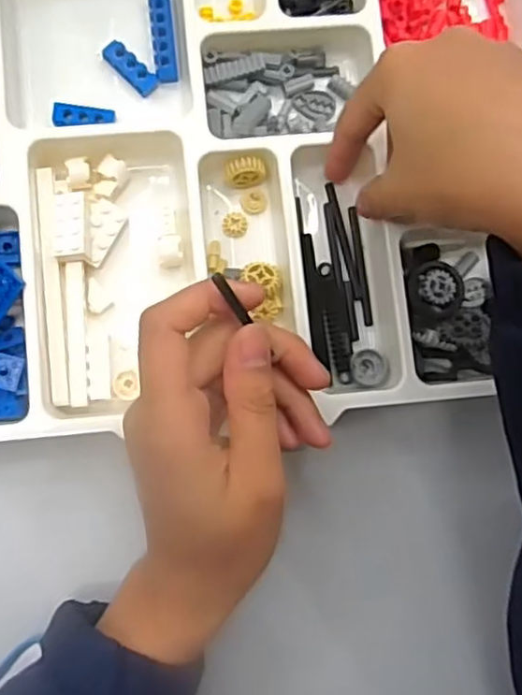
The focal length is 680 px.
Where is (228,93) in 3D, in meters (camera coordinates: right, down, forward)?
(-0.018, -0.131, 0.343)

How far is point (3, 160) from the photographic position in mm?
308

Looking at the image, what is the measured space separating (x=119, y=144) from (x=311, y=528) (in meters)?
0.220

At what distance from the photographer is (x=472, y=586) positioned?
35.2 centimetres

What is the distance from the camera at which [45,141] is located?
320 mm

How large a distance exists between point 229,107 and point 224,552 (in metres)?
0.214

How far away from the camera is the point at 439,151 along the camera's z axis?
0.757 ft

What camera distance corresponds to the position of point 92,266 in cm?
33.1

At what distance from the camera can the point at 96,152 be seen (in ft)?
1.101

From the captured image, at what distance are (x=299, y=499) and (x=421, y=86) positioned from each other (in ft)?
0.678

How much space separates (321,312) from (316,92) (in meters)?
0.116

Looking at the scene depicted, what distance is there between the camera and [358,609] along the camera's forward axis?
0.347 m

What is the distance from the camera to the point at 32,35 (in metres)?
0.341

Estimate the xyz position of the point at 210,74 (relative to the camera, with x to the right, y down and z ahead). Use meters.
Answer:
(-0.027, -0.140, 0.340)

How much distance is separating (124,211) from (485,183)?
0.611 feet

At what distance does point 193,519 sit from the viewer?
0.852 ft

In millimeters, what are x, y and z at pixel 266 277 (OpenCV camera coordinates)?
(0, -35, 335)

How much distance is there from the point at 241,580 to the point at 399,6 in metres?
0.298
